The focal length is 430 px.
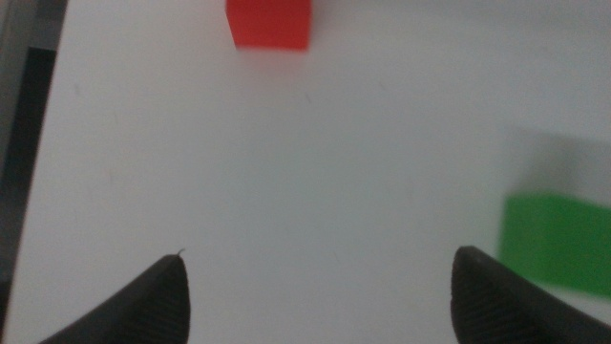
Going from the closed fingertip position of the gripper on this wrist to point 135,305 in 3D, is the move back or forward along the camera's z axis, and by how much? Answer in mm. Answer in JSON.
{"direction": "back", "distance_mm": 31}

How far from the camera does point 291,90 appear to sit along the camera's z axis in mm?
305

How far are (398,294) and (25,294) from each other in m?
0.246

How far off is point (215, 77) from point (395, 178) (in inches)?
5.69

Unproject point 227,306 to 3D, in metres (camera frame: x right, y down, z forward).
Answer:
(-0.051, 0.089, 0.287)

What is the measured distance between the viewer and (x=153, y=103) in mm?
300

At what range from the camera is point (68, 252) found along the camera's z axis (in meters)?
0.287

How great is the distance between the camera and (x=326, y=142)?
30.2 centimetres

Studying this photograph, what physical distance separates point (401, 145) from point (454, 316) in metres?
0.198

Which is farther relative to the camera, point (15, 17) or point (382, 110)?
point (15, 17)

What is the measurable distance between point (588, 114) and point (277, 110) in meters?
0.224

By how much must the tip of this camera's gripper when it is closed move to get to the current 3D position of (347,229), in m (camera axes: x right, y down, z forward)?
(0.025, 0.008, 0.177)

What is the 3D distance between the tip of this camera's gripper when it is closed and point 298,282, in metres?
0.177

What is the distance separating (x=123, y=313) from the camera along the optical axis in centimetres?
8.6

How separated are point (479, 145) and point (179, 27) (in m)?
0.228

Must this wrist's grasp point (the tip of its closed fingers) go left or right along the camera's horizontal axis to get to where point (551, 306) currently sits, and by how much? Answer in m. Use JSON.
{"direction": "right", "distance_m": 0.044}

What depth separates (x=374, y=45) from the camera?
0.312 m

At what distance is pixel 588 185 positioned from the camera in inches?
12.06

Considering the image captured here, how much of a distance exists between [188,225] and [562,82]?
0.285 metres

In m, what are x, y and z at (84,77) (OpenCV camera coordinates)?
(-0.153, -0.065, 0.301)

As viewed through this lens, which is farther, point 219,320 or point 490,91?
point 490,91

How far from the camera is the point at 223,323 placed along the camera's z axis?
286 millimetres

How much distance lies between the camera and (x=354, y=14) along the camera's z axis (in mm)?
314

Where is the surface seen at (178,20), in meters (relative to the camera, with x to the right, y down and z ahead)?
(-0.090, -0.108, 0.308)

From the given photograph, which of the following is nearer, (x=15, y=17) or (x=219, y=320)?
(x=219, y=320)
